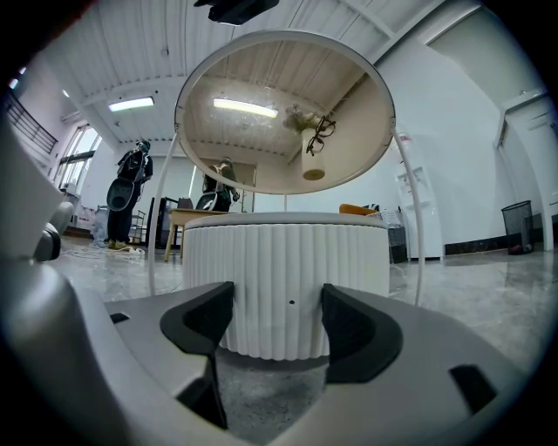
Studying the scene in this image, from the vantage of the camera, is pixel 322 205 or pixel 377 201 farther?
pixel 322 205

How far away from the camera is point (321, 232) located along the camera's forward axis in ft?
0.409

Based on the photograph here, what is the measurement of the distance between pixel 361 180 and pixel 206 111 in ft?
6.514

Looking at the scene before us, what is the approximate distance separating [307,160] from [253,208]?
324.7 centimetres

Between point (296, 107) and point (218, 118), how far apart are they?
0.567ft

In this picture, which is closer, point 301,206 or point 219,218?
point 219,218

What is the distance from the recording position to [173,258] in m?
1.113

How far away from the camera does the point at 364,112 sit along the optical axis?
20.0 cm

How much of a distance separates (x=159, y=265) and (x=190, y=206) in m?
0.603

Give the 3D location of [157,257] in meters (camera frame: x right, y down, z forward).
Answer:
(-1.222, 0.364, 1.044)

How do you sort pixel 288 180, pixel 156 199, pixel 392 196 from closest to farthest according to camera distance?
pixel 156 199, pixel 288 180, pixel 392 196

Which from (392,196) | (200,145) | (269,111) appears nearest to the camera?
(269,111)

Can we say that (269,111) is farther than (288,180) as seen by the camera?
No

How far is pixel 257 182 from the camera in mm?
556

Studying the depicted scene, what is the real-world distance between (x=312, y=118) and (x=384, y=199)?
1.587 meters

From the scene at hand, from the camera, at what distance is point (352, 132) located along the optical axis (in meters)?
0.269

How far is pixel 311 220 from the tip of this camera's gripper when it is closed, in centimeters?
7.2

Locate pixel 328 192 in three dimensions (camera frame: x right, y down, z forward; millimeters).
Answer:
(954, -540, 2313)

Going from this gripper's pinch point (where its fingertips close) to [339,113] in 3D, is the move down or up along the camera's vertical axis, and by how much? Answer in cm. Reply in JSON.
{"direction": "up", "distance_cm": 29.4}

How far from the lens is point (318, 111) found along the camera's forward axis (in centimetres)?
23.2

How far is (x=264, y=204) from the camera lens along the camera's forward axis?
3.659 m

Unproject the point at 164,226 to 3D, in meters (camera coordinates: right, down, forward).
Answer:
(-2.441, 0.108, 2.338)

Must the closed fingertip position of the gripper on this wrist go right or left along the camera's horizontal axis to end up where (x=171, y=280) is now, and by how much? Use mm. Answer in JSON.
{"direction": "left", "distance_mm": 453}

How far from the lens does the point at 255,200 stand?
360.3 cm

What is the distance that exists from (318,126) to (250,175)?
309 millimetres

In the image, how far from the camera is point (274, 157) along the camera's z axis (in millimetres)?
400

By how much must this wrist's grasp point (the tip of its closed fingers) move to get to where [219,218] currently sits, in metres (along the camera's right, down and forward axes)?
(-0.059, -0.057, 0.037)
